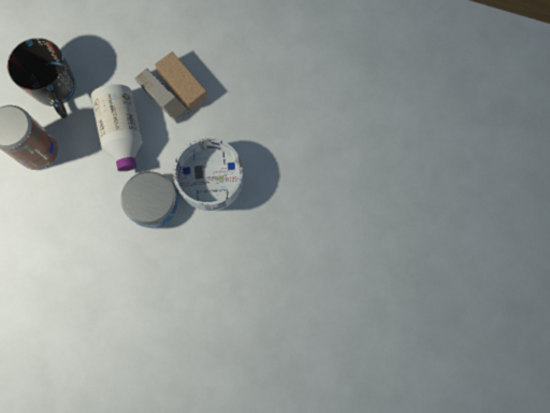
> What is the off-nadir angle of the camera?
12°
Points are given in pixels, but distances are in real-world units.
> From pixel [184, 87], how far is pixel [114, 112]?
119 millimetres
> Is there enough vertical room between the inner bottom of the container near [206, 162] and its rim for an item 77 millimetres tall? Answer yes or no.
no
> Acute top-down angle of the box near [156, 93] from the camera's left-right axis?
46°
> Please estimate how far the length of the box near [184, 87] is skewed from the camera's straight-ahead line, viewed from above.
43°
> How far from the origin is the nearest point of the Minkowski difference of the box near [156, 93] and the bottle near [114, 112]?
20 millimetres
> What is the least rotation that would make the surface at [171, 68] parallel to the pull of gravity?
90°
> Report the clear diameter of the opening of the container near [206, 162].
98 millimetres
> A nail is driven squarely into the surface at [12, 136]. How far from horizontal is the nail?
90°
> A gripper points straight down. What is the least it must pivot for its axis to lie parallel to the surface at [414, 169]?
90°
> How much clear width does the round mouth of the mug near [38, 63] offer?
84 millimetres
